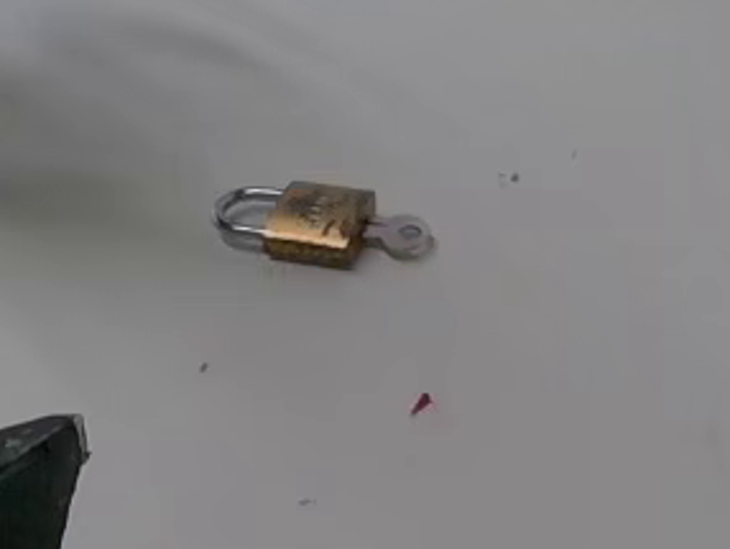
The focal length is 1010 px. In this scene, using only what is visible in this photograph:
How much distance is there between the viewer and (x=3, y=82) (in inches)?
13.08

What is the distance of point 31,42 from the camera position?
13.79 inches

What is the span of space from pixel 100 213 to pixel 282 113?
0.063 m

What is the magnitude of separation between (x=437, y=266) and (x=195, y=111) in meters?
0.104

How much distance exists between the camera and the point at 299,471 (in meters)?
0.203

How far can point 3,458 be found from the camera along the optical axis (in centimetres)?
8.2

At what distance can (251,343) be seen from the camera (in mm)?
233

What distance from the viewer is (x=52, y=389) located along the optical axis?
22.8 cm

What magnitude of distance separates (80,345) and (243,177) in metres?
0.070

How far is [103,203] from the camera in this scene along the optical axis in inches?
10.98

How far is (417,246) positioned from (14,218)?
0.115m

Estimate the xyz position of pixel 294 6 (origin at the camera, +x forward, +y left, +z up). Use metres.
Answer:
(0.351, 0.024, 0.091)

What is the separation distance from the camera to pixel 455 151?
28.1 cm

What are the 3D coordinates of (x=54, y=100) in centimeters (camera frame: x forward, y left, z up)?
(32.1, 9.9, 5.5)

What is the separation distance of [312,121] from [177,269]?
6.9 cm

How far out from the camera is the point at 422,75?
312 mm

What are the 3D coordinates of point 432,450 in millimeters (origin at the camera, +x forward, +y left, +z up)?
(204, -14, -36)
